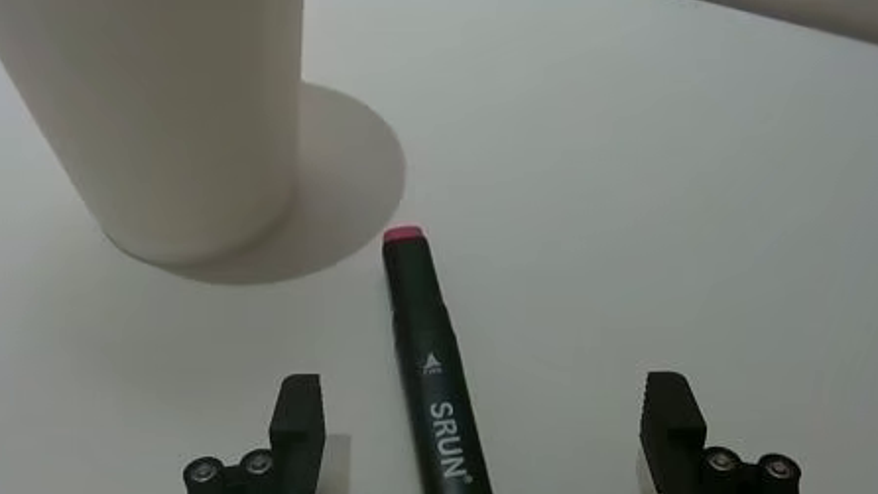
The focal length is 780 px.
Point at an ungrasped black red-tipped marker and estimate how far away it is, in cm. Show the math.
Pixel: (426, 341)
Endpoints: (407, 399), (467, 387)
Size in the image = √((467 − 407)² + (399 − 387)²) = 61 px
Physical size ≈ 1.5 cm
Depth = focal length × physical size / size in the image = 780 × 1.5 / 61 = 19.2 cm
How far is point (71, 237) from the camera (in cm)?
23.6
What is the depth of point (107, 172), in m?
0.200
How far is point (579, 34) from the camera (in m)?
0.320
